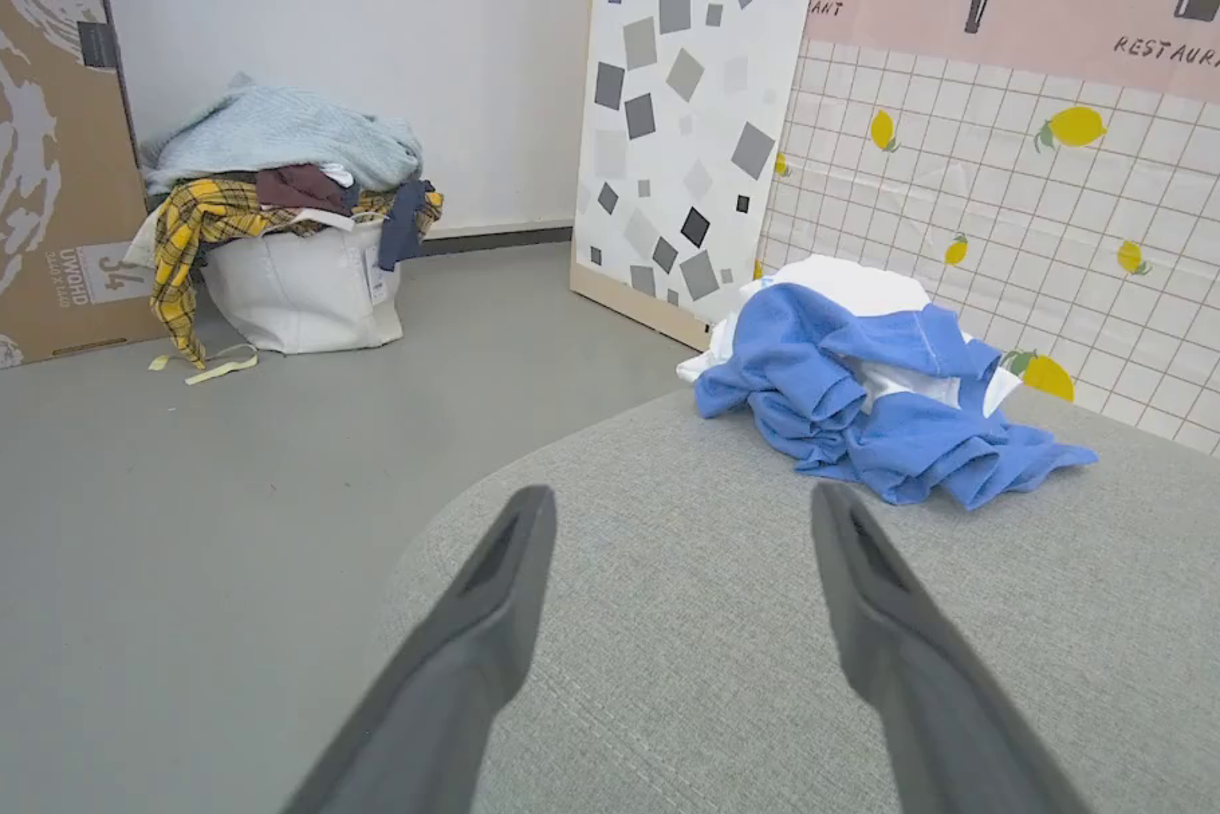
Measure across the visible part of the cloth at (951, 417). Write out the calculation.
True size: about 23.3 cm
Opposite edges: (734, 341), (1083, 463)
Apparent size = sqrt((1083 - 734)^2 + (463 - 341)^2) = 370 px
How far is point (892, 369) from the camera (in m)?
0.38
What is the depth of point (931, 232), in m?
1.04
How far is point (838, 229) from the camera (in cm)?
114.0
